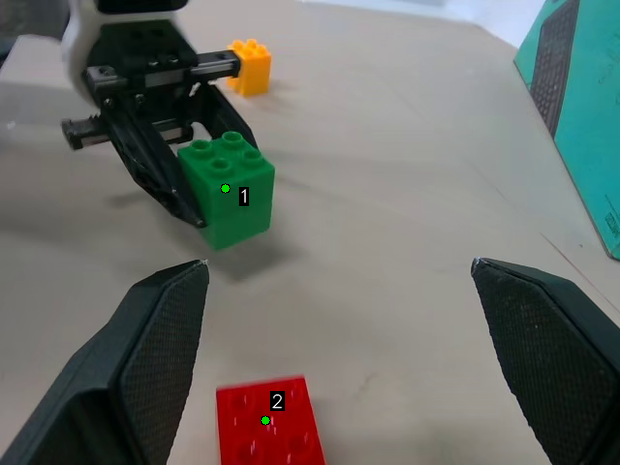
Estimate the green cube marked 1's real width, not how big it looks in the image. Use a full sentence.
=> The width of the green cube marked 1 is 3.6 centimeters.
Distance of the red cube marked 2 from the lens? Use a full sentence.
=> The camera is separated from the red cube marked 2 by 12.2 centimeters.
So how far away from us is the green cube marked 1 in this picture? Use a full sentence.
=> The green cube marked 1 sits 15.9 centimeters from the camera.
